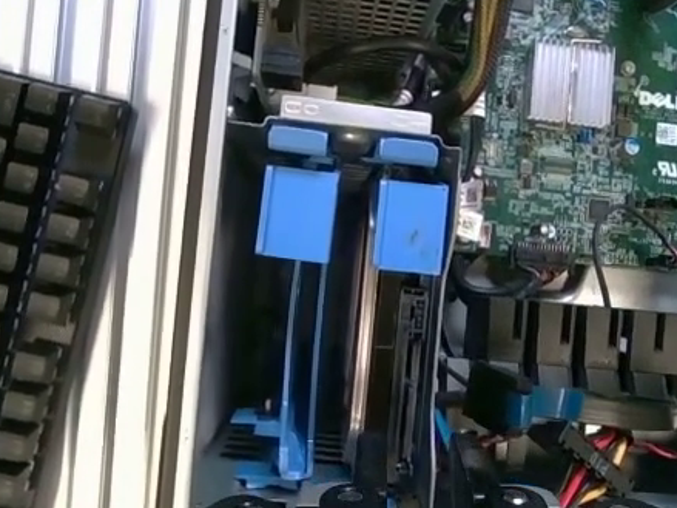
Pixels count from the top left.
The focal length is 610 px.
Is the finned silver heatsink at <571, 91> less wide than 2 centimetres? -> no
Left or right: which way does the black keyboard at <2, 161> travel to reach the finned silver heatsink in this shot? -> right
